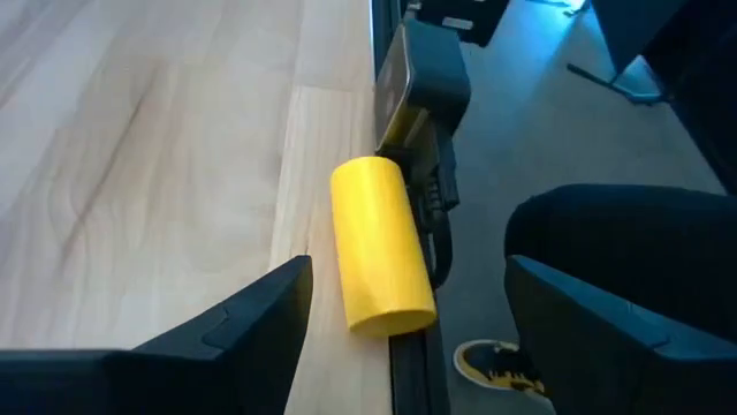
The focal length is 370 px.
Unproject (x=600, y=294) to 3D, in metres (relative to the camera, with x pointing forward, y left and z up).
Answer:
(0.078, -0.048, -0.018)

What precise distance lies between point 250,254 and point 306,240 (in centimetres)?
2.2

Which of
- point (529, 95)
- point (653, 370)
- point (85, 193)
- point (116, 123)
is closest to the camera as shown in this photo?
point (653, 370)

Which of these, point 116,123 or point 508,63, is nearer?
point 116,123

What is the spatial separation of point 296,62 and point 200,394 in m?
0.188

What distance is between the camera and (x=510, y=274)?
0.329ft

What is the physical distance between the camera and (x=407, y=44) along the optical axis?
5.62 inches

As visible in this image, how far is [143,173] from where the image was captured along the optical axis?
150mm

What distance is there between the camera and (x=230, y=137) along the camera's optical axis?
0.168m

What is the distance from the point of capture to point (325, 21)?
0.764ft

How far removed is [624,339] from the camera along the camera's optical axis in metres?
0.061

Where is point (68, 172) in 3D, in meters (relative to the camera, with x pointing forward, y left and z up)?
(0.144, 0.119, 0.015)

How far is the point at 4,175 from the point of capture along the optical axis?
139 millimetres

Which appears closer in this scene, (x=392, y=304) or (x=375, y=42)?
(x=392, y=304)

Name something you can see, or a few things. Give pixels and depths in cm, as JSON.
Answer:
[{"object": "yellow cylinder block", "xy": [380, 247], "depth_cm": 12.2}]

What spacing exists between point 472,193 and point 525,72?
82.4cm

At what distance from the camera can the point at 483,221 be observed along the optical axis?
3.874ft
